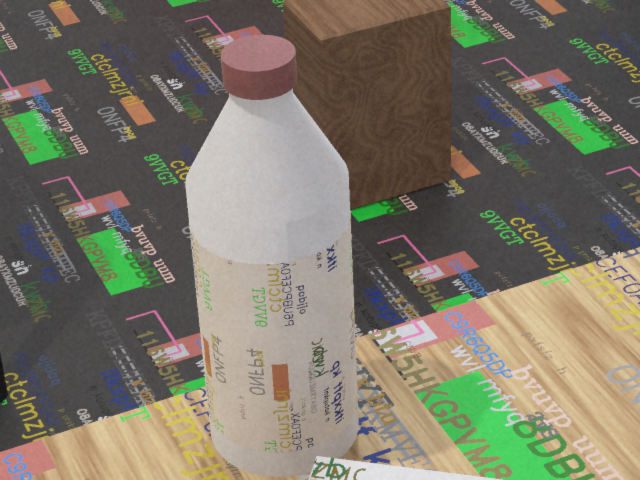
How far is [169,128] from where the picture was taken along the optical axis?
2270mm

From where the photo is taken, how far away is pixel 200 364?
1.878 metres

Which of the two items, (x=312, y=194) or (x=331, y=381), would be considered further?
(x=331, y=381)

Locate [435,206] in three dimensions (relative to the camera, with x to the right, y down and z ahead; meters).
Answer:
(0.135, -0.039, 2.101)

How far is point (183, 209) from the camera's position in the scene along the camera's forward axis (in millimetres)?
2118

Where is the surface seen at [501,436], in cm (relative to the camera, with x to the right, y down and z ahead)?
(8.3, 9.0, 81.8)

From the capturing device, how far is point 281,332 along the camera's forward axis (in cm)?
75.5

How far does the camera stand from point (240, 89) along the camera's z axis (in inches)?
27.99

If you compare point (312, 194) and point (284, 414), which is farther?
point (284, 414)

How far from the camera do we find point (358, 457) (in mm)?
810

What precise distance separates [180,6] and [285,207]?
6.084ft

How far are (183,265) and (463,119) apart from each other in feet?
1.462

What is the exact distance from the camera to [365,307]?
6.387ft

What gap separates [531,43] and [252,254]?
172.8cm

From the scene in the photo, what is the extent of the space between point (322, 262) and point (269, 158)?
53 mm

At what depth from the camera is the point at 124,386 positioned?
73.00 inches

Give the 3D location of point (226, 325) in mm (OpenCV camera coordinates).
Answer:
(-40, 36, 760)

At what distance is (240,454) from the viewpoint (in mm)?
802

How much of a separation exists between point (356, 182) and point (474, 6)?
1.727 ft

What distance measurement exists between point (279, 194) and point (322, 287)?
5.1 cm
